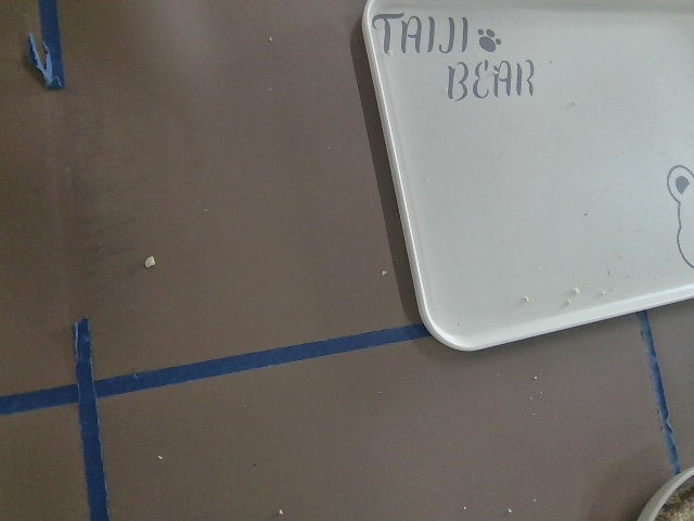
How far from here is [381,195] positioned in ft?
1.14

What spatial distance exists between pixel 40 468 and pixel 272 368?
0.433 ft

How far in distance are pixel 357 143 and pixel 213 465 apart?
0.22 meters

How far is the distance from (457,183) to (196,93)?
188 millimetres

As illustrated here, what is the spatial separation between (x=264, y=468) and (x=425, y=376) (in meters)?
0.12

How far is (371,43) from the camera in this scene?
1.162ft

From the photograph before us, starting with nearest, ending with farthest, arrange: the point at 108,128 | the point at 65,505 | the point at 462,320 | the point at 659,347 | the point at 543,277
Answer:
the point at 65,505 < the point at 108,128 < the point at 462,320 < the point at 543,277 < the point at 659,347

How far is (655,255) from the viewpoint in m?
0.41

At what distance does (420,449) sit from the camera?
330 millimetres

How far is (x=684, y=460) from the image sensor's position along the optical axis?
394 mm

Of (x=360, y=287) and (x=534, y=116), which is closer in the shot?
(x=360, y=287)

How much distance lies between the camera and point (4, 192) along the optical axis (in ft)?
0.92

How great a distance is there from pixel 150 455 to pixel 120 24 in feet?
0.85

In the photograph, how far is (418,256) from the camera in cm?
34.7

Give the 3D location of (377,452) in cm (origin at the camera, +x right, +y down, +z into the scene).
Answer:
(1.9, 12.0, 32.1)

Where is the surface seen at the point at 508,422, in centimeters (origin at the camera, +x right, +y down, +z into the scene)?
(11.2, 11.1, 35.2)

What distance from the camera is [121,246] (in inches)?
11.55

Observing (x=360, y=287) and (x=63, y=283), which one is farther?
(x=360, y=287)

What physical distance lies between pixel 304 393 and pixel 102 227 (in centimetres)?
15.5

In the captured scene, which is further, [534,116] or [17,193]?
[534,116]

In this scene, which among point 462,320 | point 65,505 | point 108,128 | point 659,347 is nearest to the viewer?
point 65,505

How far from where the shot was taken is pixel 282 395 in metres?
0.31

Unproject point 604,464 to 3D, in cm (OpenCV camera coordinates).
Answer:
(19.0, 14.8, 37.1)
